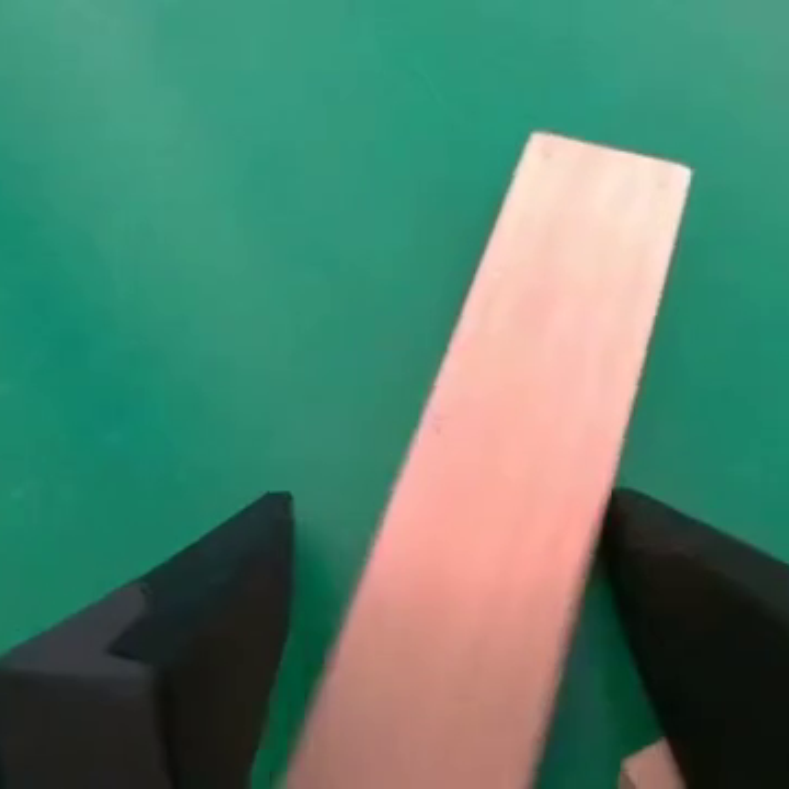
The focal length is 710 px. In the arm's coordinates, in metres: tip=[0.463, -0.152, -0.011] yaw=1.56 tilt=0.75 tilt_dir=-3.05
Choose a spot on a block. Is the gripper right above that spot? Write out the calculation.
Block: pixel (518, 463)
Spot straight below the gripper: (446, 519)
Error right in the image ≈ 0.009 m
Error up in the image ≈ 0.002 m
Image right, in the arm's axes = (cos(yaw), sin(yaw)) = (cos(1.56), sin(1.56)) = (0.011, 1.000)
Image up, in the arm's axes = (-sin(yaw), cos(yaw)) = (-1.000, 0.011)
Move = error right · image right + error up · image up = 0.009 · (0.011, 1.000) + 0.002 · (-1.000, 0.011) = (-0.002, 0.009) m
Target = tip + move = (0.463, -0.152) + (-0.002, 0.009) = (0.461, -0.143) m
Length of the move = √((-0.002)² + 0.009²) = 0.009 m
Lined up (within 0.02 m)? 0.009 < 0.02, so yes
